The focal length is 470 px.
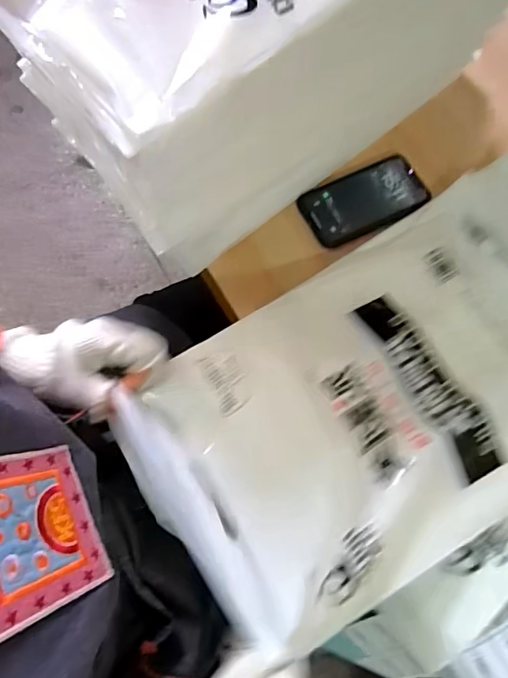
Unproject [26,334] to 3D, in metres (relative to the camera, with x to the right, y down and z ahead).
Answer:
(-0.191, -0.004, 0.388)

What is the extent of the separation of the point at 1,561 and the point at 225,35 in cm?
32.7

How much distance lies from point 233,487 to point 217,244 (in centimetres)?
26.0

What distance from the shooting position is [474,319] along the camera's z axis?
0.500 metres

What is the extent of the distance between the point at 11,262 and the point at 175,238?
1147 millimetres

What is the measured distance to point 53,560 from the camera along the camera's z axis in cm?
24.4

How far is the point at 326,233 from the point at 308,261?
41mm

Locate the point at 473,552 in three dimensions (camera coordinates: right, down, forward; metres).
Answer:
(0.199, 0.194, 0.431)

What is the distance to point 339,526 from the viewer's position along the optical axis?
14.81 inches

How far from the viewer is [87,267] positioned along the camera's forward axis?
1380 mm

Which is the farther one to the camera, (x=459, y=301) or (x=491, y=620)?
(x=459, y=301)

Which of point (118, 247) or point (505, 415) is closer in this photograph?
point (505, 415)

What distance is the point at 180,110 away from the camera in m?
0.281

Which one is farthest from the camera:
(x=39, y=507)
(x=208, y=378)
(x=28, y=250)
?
(x=28, y=250)

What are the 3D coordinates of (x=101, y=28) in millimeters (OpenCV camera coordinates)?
(-98, -199, 294)

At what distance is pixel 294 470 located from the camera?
38.8 centimetres

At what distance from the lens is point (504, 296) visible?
513 mm

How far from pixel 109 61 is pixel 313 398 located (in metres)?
0.300

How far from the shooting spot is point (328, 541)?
0.368 meters

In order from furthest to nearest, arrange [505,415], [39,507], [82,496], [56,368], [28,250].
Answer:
1. [28,250]
2. [505,415]
3. [56,368]
4. [82,496]
5. [39,507]

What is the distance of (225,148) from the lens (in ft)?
1.198

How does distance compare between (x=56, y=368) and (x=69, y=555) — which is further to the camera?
(x=56, y=368)

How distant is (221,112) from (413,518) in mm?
366
